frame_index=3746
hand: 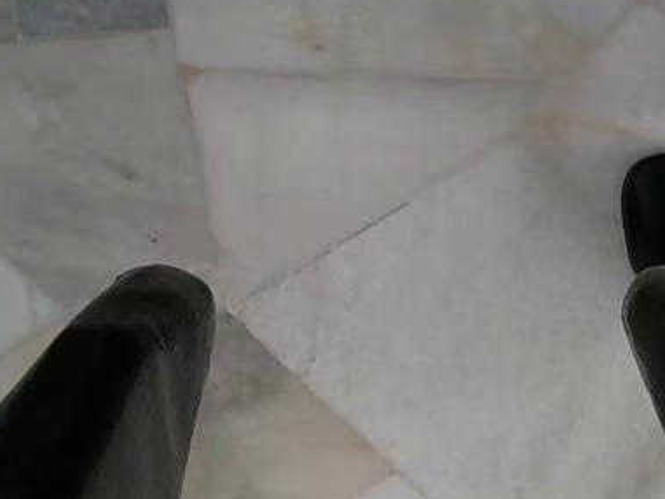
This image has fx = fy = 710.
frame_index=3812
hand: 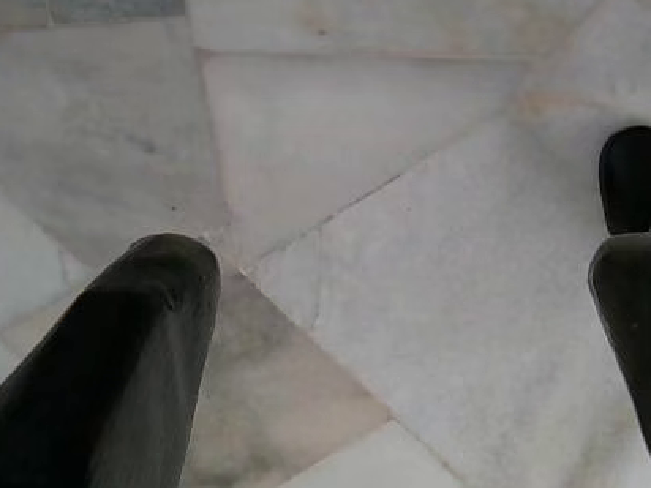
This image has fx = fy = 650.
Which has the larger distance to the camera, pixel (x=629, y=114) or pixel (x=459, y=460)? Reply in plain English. Pixel (x=459, y=460) is further.
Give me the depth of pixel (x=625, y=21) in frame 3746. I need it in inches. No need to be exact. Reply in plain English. Maybe 22 inches.
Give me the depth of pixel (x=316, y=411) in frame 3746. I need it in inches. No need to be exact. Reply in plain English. The camera is 28 inches from pixel (x=316, y=411) in frame 3746.
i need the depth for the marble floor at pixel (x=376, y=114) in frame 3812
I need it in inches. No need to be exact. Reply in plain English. I'd estimate 25 inches.
